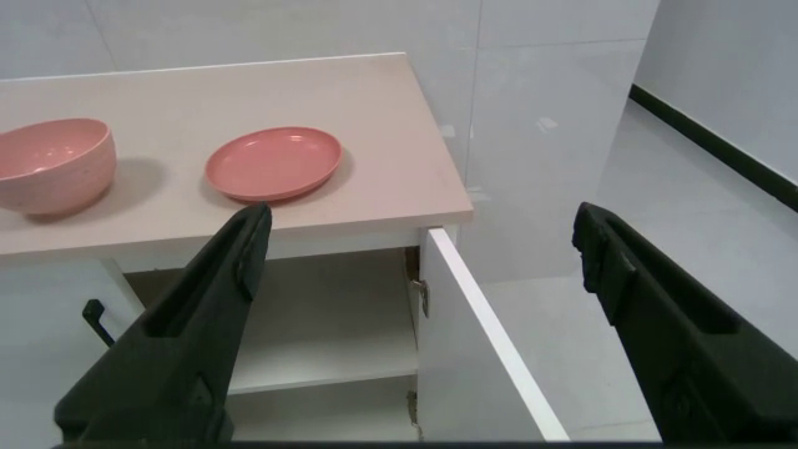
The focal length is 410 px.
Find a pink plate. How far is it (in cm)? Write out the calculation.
Position in the image: (269, 166)
Opposite edges: (205, 172), (342, 155)
Size in pixels = √((342 - 205)² + (172 - 155)²) = 138 px
True size ≈ 16.6 cm
Distance from the camera = focal length × true size / size in pixels = 410 × 16.6 / 138 = 49.3 cm
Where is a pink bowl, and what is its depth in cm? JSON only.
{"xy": [34, 185], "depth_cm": 40.3}
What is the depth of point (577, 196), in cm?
128.3
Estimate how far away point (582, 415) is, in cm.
100.1
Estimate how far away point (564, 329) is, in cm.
117.6
